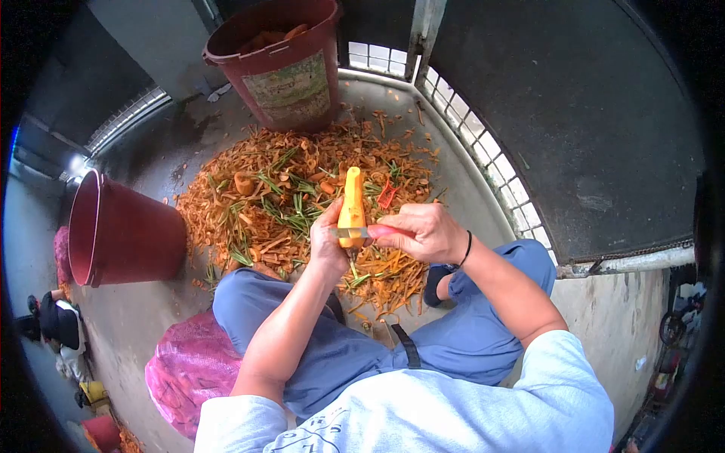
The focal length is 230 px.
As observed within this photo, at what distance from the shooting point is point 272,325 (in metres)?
0.326

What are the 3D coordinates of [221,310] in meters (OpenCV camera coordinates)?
(-0.254, 0.148, 0.357)

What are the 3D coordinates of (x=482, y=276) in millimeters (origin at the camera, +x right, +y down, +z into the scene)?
(186, 70, 311)

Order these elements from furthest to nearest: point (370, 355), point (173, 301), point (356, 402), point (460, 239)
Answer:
point (173, 301) > point (370, 355) > point (460, 239) > point (356, 402)

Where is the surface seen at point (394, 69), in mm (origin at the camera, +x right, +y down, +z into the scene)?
(167, -757, 897)

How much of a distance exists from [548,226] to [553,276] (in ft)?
1.214

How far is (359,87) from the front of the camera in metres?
0.985

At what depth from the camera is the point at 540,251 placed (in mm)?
345

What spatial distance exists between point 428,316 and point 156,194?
4.874 ft

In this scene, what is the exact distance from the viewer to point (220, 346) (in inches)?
26.09

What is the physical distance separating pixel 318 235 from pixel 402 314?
0.589 m

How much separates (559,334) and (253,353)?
0.457m

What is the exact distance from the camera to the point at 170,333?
660 millimetres

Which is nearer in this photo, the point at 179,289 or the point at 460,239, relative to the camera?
the point at 460,239

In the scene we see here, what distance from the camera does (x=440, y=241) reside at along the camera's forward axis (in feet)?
1.006

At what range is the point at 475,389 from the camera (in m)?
0.230

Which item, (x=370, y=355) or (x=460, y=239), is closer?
(x=460, y=239)

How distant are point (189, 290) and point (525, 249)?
3.923 feet

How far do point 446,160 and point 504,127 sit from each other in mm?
329

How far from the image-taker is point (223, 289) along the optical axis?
14.44 inches

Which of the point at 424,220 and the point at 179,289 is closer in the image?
the point at 424,220

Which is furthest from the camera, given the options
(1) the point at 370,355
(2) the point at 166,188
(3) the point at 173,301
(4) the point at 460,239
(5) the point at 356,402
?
(2) the point at 166,188

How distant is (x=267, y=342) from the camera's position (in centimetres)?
30.7
